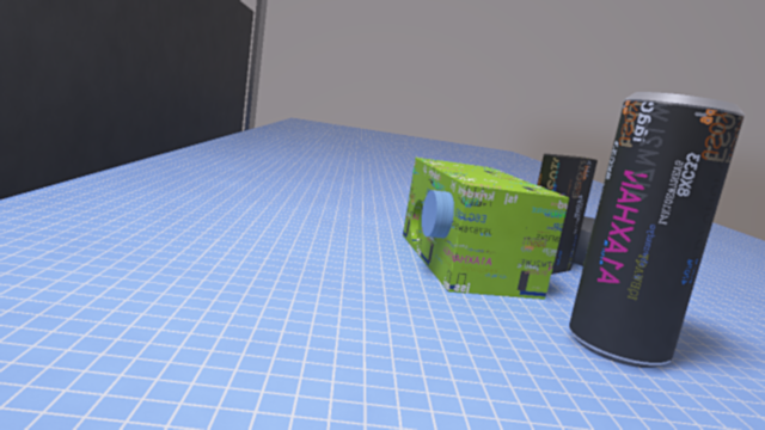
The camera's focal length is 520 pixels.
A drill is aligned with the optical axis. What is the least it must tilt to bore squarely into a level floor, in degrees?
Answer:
78 deg.
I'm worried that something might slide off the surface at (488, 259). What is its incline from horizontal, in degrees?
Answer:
90 deg.
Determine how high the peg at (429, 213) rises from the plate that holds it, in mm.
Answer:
11 millimeters.
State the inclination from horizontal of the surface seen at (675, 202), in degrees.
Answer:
90 deg.
